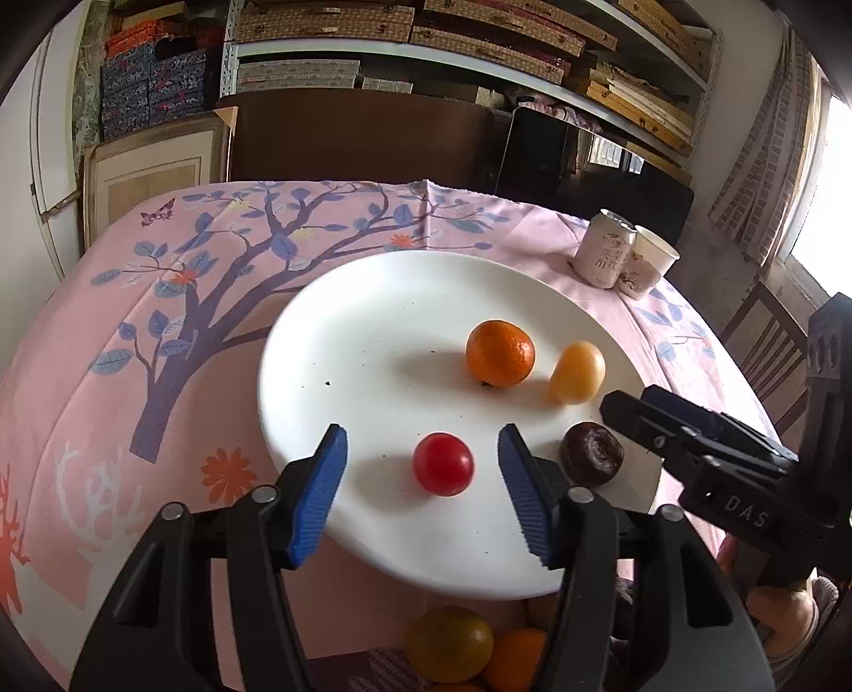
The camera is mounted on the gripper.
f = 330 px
**Question:** Explaining to a person looking back at the camera: is the dark brown fruit at pixel [590, 450] on their left or right relative to the small red fruit at pixel [442, 457]?
**Answer:** left

**Question:** To widen the gap between the dark brown fruit at pixel [590, 450] and the small red fruit at pixel [442, 457] by nudging only the small red fruit at pixel [442, 457], which side of the small red fruit at pixel [442, 457] do you touch, right or left, in the camera's view?
**Answer:** right

